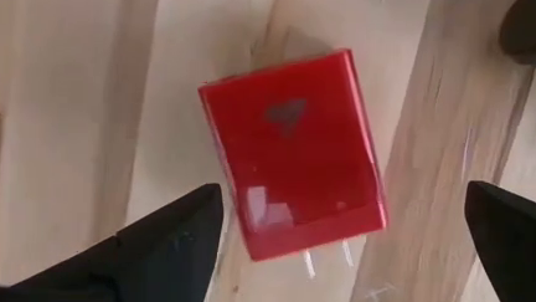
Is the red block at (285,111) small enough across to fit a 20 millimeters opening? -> no
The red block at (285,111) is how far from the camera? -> 108 millimeters
